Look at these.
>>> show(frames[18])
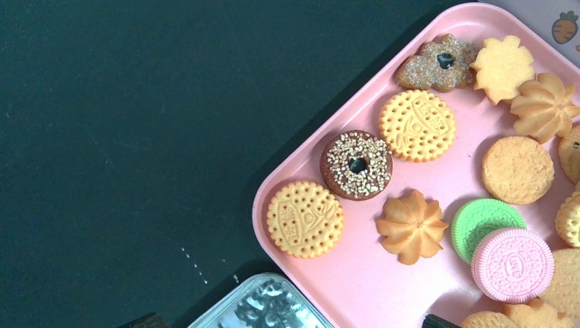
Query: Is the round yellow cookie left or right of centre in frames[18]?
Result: right
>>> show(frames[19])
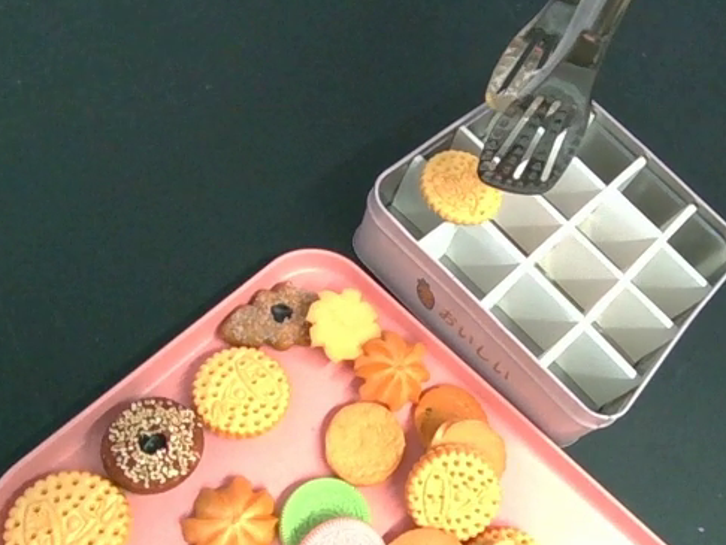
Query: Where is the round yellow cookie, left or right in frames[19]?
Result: left
